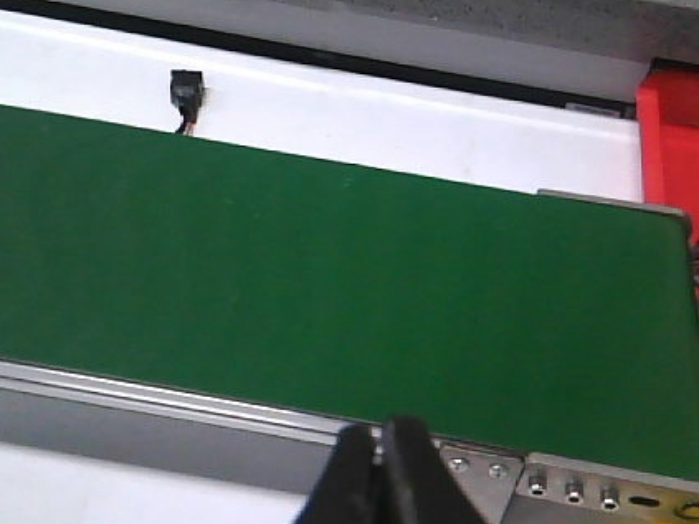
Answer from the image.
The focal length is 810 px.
distance camera to the spot at pixel (514,65) (cm): 56.5
the spot at pixel (552,252) depth from viewpoint (cm): 38.6
the spot at pixel (308,331) depth from viewpoint (cm): 34.9
nearer to lens (the spot at pixel (645,81) / the spot at pixel (660,252)): spot at pixel (660,252)
point-to-point distance the spot at pixel (215,433)–the spot at pixel (514,65) (cm): 35.0
the spot at pixel (380,412) camera range (cm): 32.4
the spot at pixel (215,433) camera depth (cm): 34.1
